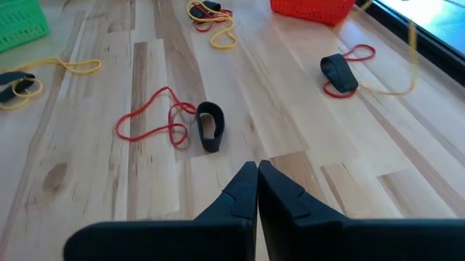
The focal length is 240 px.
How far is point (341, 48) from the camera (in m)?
0.351
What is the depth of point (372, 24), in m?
0.396
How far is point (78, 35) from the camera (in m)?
0.371
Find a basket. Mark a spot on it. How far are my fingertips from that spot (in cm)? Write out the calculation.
Where the fingertips would meet: pixel (259, 170), depth: about 10.9 cm
Basket: pixel (327, 11), depth: about 37.6 cm
Forward = object depth - fingertip depth = 37.6 - 10.9 = 26.7 cm
Right of the fingertips: about 13.5 cm
Down from the fingertips: about -21.0 cm
Straight-line distance = sqrt(forward^2 + right^2 + down^2) = sqrt(26.7^2 + 13.5^2 + (-21.0)^2) = 36.6 cm
